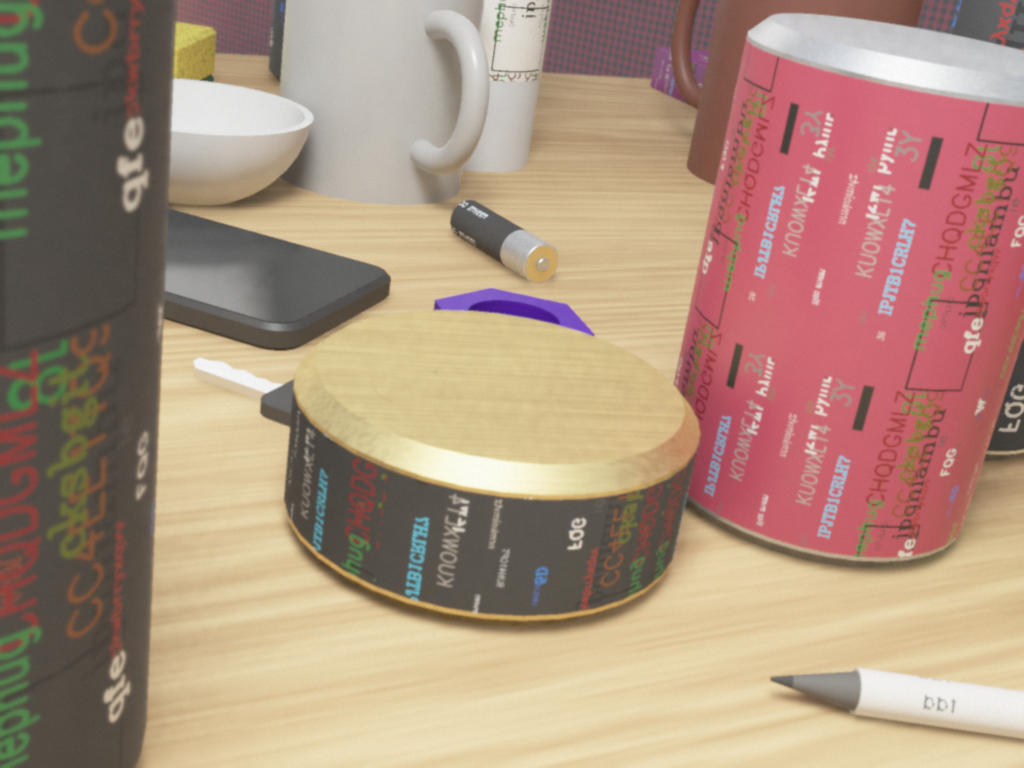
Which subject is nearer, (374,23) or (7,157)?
(7,157)

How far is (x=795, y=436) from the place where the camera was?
27.6 centimetres

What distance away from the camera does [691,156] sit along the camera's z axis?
2.064 feet

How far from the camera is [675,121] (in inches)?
29.26

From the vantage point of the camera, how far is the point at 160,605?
0.238 m

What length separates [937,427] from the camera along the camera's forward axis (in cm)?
27.4

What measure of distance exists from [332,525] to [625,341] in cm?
17.2

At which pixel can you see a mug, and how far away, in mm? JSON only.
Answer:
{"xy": [386, 96], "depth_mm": 484}

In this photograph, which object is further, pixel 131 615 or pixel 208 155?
pixel 208 155

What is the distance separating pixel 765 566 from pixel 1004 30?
0.476 ft

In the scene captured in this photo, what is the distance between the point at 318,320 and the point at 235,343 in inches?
0.93

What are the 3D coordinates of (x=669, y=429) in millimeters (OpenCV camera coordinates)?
(31, 9, 258)

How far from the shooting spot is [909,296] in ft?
0.854

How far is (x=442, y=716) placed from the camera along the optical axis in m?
0.221

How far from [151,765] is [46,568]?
5.9cm

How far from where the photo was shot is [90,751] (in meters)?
0.172

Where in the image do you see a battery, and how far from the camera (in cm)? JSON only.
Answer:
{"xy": [505, 241], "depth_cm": 44.3}

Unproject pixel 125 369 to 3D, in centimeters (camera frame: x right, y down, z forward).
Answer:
(-4.7, -0.2, 15.7)

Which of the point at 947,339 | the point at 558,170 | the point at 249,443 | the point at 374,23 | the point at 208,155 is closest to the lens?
the point at 947,339
